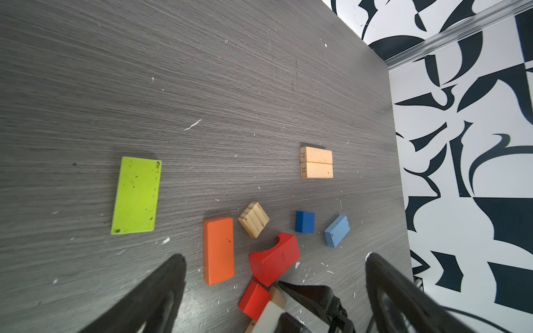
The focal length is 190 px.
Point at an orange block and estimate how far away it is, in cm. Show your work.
Position in the image: (219, 259)
Edges: (204, 251), (233, 250)
Span in pixels = √((233 − 204)² + (251 − 250)²) = 29 px
Physical span ≈ 3.1 cm
Distance = focal length × physical span ÷ span in pixels = 190 × 3.1 ÷ 29 = 20.3 cm
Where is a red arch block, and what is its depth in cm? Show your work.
Position in the image: (271, 261)
Edges: (253, 275), (295, 237)
Span in pixels = √((295 − 253)² + (275 − 237)²) = 57 px
Physical span ≈ 6.9 cm
Distance = focal length × physical span ÷ span in pixels = 190 × 6.9 ÷ 57 = 23.0 cm
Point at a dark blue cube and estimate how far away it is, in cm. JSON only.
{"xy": [304, 216], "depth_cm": 28.9}
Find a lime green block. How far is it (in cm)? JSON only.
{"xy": [137, 191], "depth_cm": 16.2}
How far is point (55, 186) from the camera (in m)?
0.142
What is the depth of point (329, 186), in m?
0.365
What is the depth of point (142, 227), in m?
0.161
